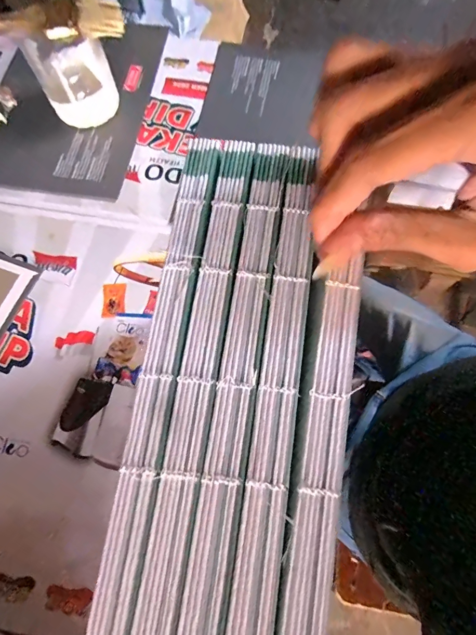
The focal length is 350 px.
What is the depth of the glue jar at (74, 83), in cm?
44.1
